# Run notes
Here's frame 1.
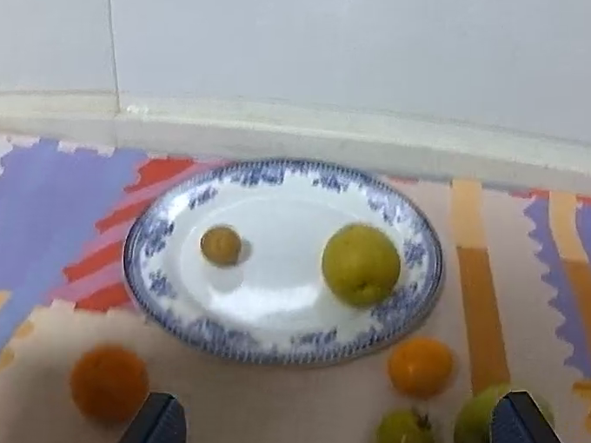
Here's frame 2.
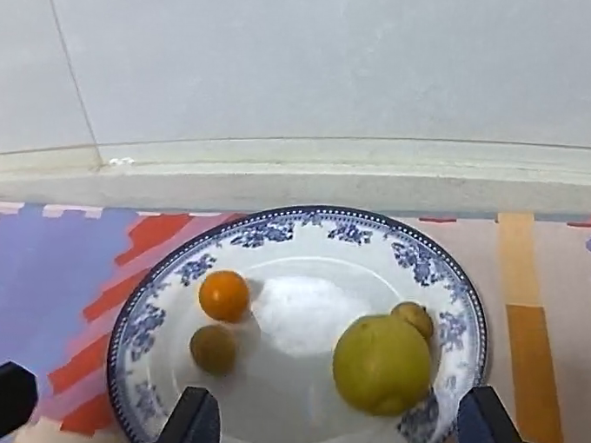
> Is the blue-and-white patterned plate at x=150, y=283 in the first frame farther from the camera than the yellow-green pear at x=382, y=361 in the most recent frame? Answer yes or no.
yes
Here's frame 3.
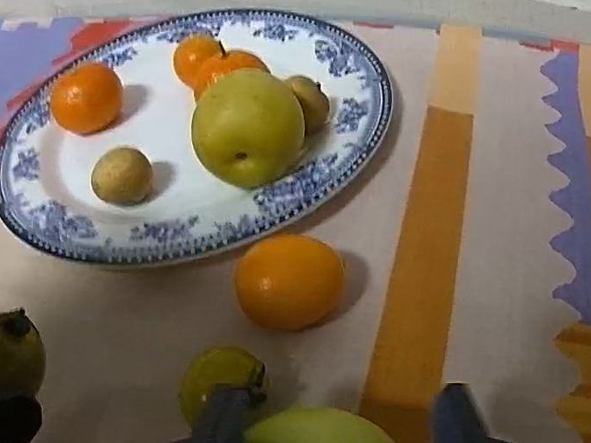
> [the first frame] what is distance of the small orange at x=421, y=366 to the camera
around 10.9 inches
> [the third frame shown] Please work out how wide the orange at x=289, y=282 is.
around 1.5 inches
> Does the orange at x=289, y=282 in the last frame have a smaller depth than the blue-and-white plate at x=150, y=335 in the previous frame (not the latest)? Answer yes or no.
yes
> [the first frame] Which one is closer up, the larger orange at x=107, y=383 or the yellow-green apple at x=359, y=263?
the larger orange
